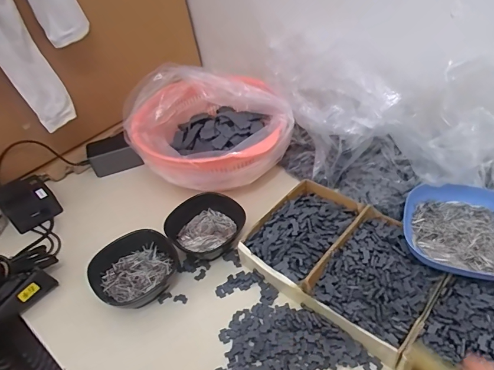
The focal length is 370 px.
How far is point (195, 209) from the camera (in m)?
0.53
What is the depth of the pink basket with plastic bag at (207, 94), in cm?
62.8
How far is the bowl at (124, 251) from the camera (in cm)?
50.0
